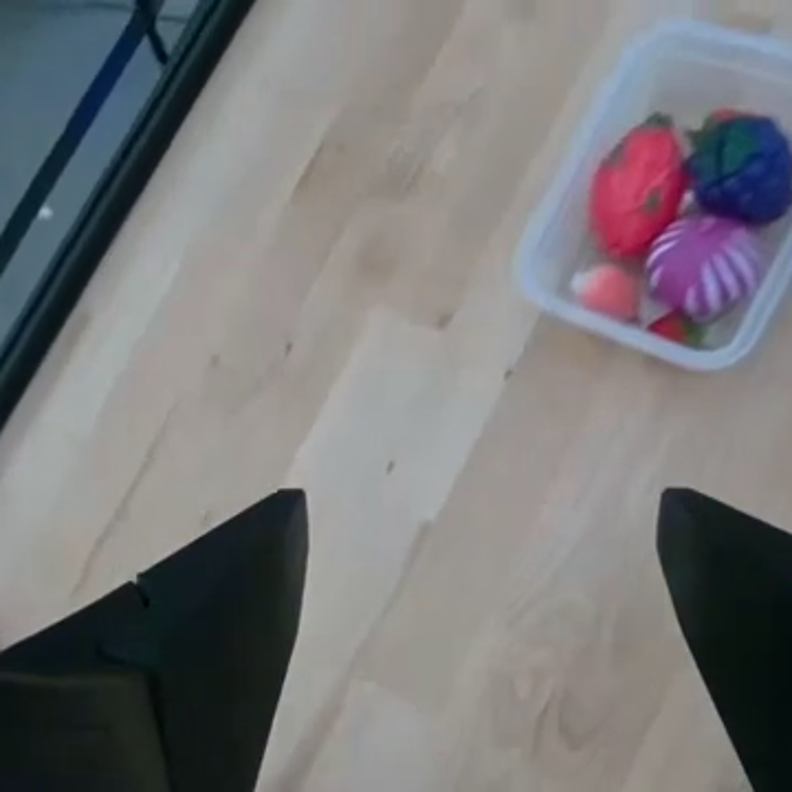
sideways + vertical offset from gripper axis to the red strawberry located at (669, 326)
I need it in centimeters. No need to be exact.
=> Move 11 centimeters to the right and 3 centimeters down.
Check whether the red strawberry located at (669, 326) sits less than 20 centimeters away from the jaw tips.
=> No
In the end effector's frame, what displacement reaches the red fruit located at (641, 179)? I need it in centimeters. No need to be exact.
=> The fingertips will meet the red fruit located at (641, 179) after a gripper-frame move of 10 centimeters to the right, 4 centimeters up and 28 centimeters forward.
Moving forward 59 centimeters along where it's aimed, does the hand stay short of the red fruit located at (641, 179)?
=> No
